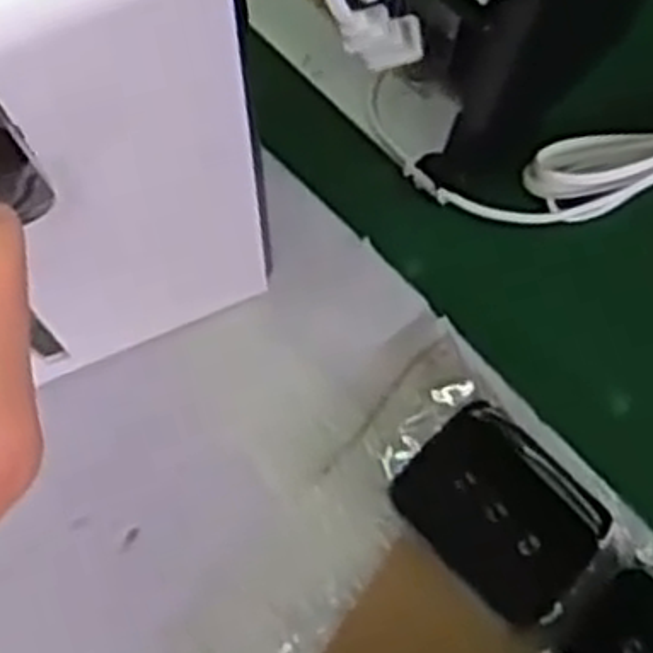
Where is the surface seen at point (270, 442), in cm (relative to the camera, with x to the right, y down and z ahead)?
(-2.6, 5.3, 57.0)

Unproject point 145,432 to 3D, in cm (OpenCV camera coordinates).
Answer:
(-8.4, 4.8, 56.8)

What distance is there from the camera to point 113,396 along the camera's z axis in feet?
1.86

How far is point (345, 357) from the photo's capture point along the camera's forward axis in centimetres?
57.2

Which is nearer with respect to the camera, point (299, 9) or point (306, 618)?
point (306, 618)

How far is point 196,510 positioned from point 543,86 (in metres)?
0.26

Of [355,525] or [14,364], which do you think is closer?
[14,364]

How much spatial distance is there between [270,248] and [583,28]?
179mm

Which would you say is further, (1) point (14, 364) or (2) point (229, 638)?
(2) point (229, 638)

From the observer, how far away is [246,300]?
1.903ft

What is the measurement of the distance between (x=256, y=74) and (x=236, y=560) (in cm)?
24.9

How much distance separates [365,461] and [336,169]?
6.67 inches

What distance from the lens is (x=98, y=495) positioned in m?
0.57

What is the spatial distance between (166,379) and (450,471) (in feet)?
0.45

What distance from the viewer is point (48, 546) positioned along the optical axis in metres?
0.56

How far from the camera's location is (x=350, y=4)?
1.502 feet

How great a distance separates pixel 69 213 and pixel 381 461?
0.18m

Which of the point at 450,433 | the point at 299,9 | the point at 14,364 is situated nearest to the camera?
the point at 14,364

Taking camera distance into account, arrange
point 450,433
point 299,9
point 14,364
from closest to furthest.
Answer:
1. point 14,364
2. point 450,433
3. point 299,9

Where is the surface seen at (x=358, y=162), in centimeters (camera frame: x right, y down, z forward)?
(1.7, -8.8, 64.8)

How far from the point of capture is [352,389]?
56.9cm

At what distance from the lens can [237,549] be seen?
568 millimetres

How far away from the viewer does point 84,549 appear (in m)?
0.56
